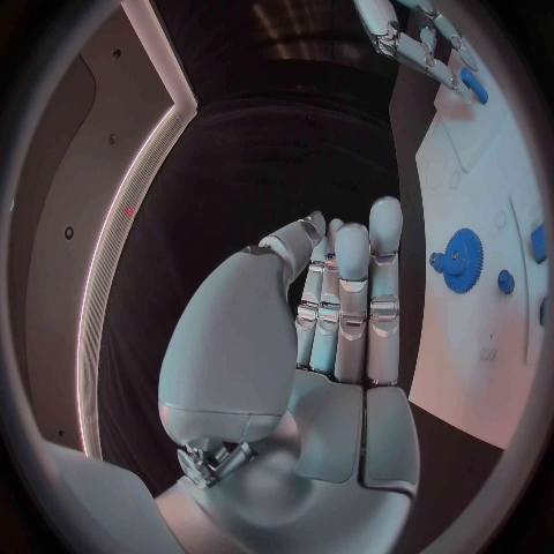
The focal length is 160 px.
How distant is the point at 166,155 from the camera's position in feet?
3.110

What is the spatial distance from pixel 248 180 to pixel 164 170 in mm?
819

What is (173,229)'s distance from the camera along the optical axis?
749mm

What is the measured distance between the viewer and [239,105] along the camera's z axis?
2.615ft

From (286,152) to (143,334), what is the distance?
43.31 inches

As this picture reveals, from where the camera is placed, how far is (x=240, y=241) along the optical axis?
629 mm

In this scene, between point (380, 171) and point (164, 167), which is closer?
point (380, 171)

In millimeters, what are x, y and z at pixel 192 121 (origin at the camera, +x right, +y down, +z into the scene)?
(-718, -1032, 936)

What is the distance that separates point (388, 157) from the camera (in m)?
0.528

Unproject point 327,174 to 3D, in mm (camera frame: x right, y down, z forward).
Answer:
(196, -341, 581)

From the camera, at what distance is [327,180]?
578 millimetres

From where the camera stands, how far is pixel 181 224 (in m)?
0.736

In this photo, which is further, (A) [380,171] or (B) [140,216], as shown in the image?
(B) [140,216]

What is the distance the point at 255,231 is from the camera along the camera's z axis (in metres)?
0.620

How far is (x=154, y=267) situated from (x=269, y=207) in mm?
724

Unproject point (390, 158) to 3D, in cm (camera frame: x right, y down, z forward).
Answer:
(49.6, -42.8, 52.4)

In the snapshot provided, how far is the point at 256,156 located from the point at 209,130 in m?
0.502

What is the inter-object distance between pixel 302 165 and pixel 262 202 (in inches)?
8.65

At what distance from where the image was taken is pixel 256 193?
0.645 m

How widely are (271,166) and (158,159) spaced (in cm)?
104.7

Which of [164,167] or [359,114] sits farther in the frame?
[164,167]
